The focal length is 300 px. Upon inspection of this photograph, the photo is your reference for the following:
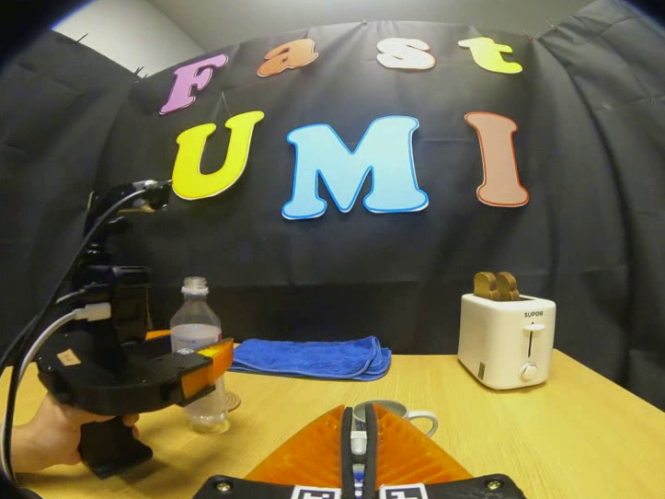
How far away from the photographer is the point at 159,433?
259 mm

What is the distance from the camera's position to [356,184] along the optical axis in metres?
0.70

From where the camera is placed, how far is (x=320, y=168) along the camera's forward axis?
2.377 feet

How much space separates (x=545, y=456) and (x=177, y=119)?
1328mm

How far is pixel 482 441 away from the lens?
24.1 cm

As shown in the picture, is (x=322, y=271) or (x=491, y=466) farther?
(x=322, y=271)

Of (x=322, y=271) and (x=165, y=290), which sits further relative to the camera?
(x=165, y=290)

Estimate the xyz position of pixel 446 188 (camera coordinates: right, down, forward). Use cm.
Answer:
(27.0, -17.3, 65.8)

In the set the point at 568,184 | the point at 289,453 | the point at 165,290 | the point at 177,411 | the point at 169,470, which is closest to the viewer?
the point at 289,453

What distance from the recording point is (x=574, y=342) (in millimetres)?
516

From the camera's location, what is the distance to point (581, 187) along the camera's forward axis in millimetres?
566

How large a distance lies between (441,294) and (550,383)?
0.34 meters

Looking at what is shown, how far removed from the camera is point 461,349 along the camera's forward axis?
53.7 centimetres

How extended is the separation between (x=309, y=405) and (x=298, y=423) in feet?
0.19

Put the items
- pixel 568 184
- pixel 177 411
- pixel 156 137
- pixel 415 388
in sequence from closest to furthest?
pixel 177 411, pixel 415 388, pixel 568 184, pixel 156 137

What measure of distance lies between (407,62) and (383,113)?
0.29 meters

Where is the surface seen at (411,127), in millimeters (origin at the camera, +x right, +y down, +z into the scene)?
(200, -372, 700)

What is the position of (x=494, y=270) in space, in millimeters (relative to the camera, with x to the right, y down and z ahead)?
(381, 47, 619)

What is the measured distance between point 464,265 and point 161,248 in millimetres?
837

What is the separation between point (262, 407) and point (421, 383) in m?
0.28

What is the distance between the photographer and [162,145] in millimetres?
848

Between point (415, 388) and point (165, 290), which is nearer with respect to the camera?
point (415, 388)

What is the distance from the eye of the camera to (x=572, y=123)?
58.5 centimetres
